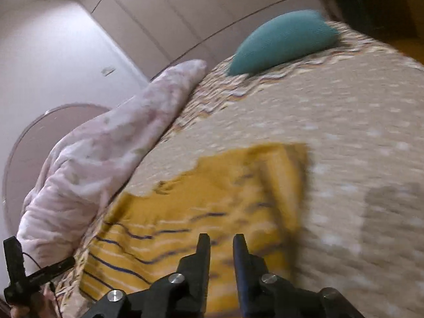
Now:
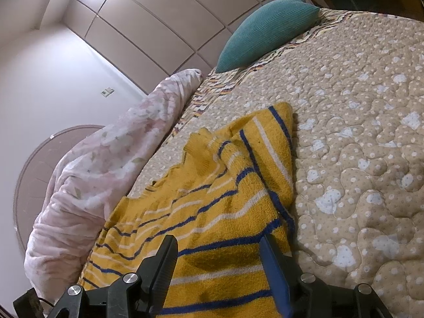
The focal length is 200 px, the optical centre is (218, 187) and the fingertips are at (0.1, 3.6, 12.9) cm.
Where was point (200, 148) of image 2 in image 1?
[217, 170]
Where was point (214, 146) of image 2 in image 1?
[232, 173]
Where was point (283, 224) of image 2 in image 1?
[286, 250]
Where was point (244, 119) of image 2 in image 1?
[262, 148]
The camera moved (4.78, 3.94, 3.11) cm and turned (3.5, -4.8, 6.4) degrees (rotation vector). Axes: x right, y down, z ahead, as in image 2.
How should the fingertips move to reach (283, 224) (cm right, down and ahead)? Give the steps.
In image 1: (286, 250)
Lens distortion: too large to triangulate
Estimated depth ≈ 11.7 cm
Right of the camera ≈ 4.0 cm
Down from the camera ≈ 2.3 cm
Offset = (right, down, depth) - fingertips = (4.0, 2.3, 11.7) - (0.1, 3.6, 12.9) = (3.9, -1.3, -1.2) cm
If I closed now, would that point be between the fingertips? maybe
